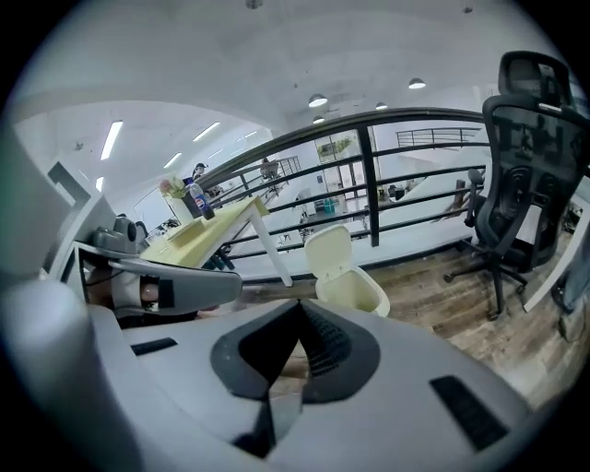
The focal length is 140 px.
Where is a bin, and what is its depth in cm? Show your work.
Location: (355, 288)
Edge pixels: (316, 295), (361, 268)
Size in the image = √((361 − 316)² + (295 − 268)²) = 52 px
Real size ≈ 21.7 cm
Depth = focal length × real size ÷ size in the image = 140 × 21.7 ÷ 52 = 58.4 cm
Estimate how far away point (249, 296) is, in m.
1.132
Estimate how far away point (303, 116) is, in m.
4.624
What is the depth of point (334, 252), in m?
0.528
